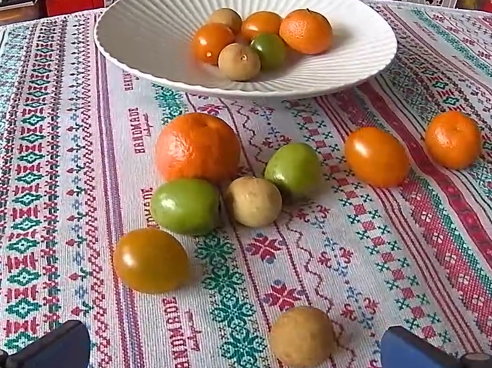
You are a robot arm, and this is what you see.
Q: If a banner gradually covered the image from the bottom up, which of the green fruit at pixel (186, 205) or the brown fruit at pixel (301, 334) would be hidden first?
A: the brown fruit
Q: After rotating the picture a whole turn, is the green fruit at pixel (186, 205) on the right or left of the brown fruit at pixel (301, 334)?
A: left
Q: If pixel rows were numbered from the bottom of the photo upward, which of the green fruit at pixel (186, 205) or the brown fruit at pixel (301, 334) would sit on a lower-numbered row?
A: the brown fruit
Q: Coming at the green fruit at pixel (186, 205) from the side opposite the brown fruit at pixel (301, 334): is that the left or right in the camera image?
A: left
